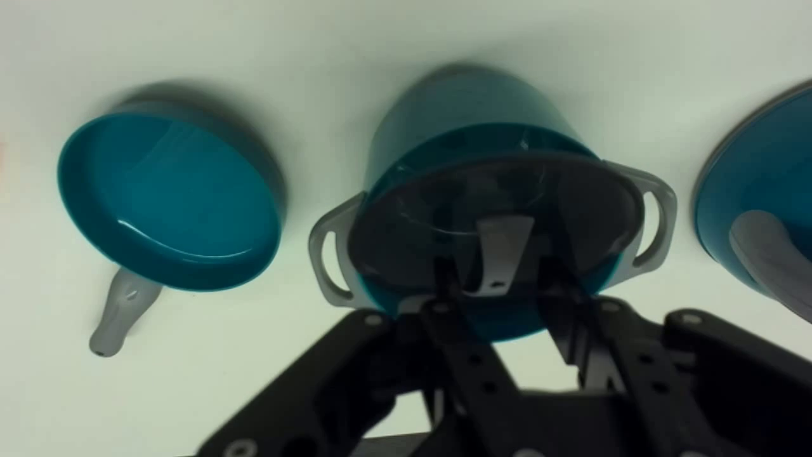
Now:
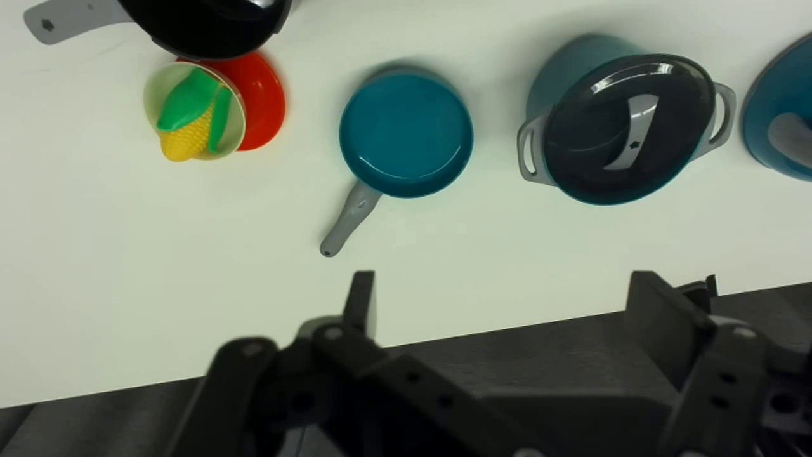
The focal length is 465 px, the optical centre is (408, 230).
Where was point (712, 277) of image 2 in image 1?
hidden
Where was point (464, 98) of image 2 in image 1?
[273, 148]
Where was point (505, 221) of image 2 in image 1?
hidden
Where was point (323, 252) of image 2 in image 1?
[95, 352]
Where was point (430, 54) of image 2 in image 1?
[207, 79]
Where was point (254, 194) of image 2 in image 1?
out of view
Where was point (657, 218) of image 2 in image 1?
hidden
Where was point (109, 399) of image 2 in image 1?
out of view
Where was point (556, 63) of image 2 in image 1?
[401, 111]
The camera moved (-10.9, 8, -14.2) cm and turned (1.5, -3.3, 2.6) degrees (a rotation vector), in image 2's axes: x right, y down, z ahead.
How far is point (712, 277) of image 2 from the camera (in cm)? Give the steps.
Match in image 1: hidden, so can't triangulate
Depth ≈ 51.4 cm
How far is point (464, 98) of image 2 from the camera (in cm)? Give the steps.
Match in image 1: (273, 148)
Lens distortion: small
With the camera's turn undone = (273, 148) rotated by (-1.5, 3.3, -2.6) degrees = (299, 167)
Shift in x = 299 - 464 = -165 px
Pixels from centre = 299 - 408 = -109 px
Depth = (focal length × move right - pixels from centre × move ahead) / shift = (465 × (-10.9) - (-109) × (-14.2)) / (-165) = (-5068.5 - 1547.8) / (-165) = -6616.3 / (-165) = 40.1 cm
